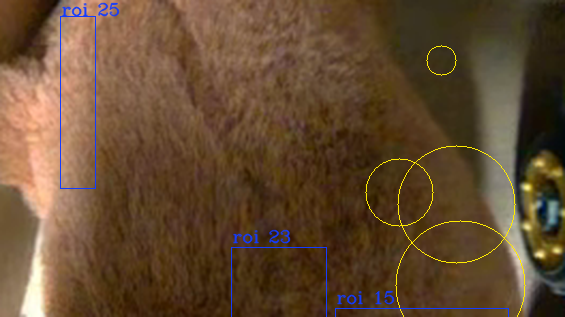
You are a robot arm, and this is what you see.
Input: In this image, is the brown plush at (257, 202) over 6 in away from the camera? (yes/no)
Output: No.
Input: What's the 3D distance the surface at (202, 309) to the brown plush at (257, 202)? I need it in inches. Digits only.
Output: 0.6
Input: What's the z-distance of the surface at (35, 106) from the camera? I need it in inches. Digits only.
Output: 4.0
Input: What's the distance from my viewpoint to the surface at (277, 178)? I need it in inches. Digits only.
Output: 3.7
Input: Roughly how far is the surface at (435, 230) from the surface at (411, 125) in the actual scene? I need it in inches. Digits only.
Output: 0.6
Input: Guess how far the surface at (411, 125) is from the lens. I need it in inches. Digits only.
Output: 4.0
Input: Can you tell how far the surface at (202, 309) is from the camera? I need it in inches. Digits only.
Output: 3.4
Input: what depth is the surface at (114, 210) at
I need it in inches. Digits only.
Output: 3.6
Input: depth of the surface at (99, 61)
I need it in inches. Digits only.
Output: 3.9
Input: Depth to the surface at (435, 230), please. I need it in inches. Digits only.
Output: 3.8
